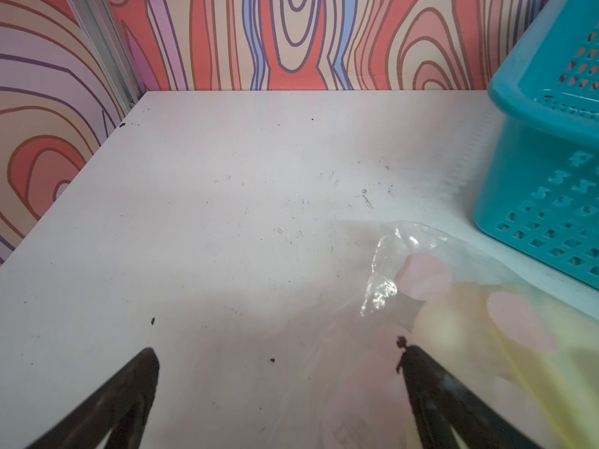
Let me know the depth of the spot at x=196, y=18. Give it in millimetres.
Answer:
~334 mm.
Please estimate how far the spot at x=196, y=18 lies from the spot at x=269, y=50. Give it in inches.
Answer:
~4.2 in.
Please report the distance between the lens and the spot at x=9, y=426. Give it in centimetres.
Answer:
~13.1 cm.
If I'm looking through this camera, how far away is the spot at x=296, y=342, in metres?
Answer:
~0.164 m.
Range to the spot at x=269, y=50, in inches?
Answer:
~14.3 in.
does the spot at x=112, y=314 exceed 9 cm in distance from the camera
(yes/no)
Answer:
Yes.
